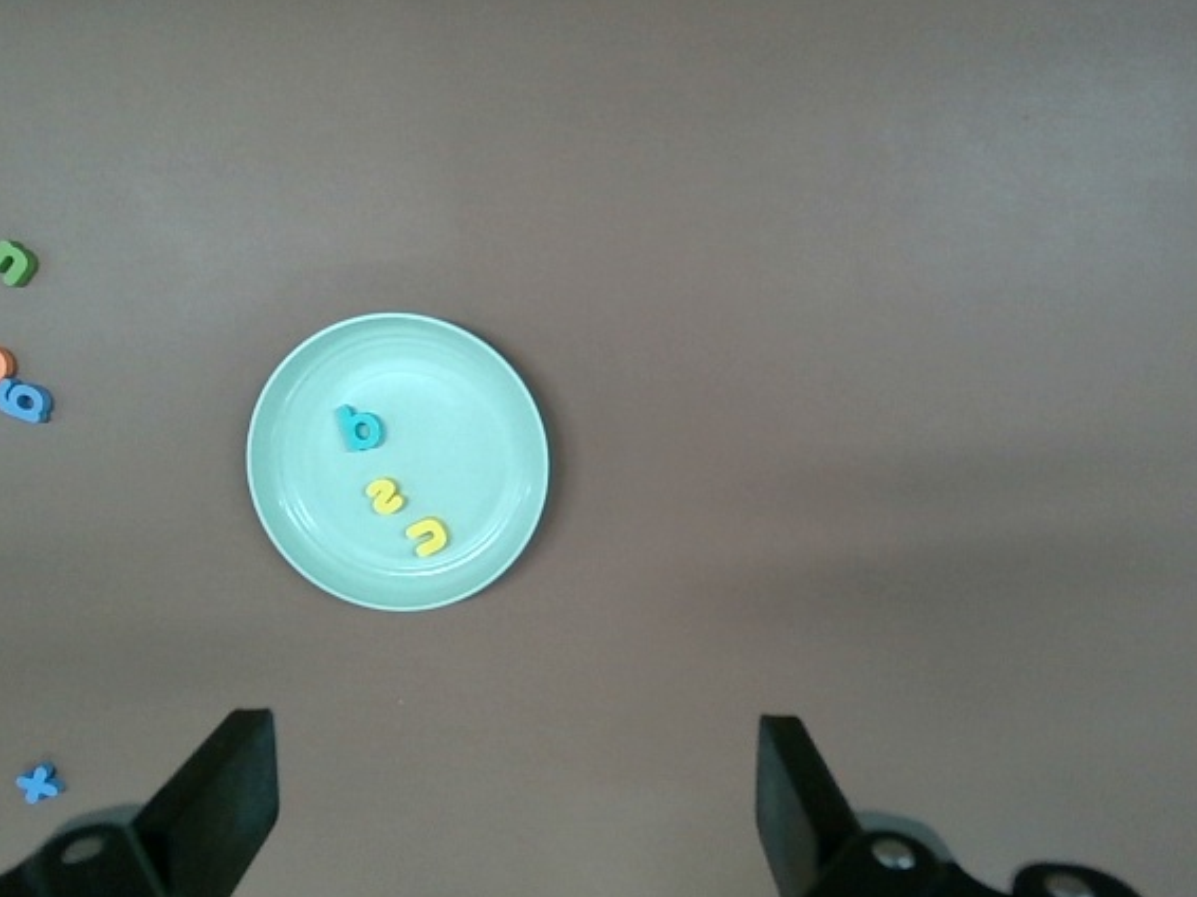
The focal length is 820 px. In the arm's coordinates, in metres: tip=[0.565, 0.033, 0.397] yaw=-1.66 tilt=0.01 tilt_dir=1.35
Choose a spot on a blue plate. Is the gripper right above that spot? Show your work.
Blue plate: at (407, 400)
Spot straight below the gripper: (563, 455)
Gap right in the image ≈ -0.104 m
Gap up in the image ≈ 0.039 m
Image right, in the arm's axes = (cos(yaw), sin(yaw)) = (cos(-1.66), sin(-1.66)) = (-0.089, -0.996)
Image up, in the arm's axes = (-sin(yaw), cos(yaw)) = (0.996, -0.089)
Move = gap right · image right + gap up · image up = -0.104 · (-0.089, -0.996) + 0.039 · (0.996, -0.089) = (0.048, 0.100) m
Target = tip + move = (0.565, 0.033) + (0.048, 0.100) = (0.613, 0.133) m
Distance to move = √(0.048² + 0.100²) = 0.111 m
Lined up (within 0.02 m)? 0.111 ≥ 0.02, so no
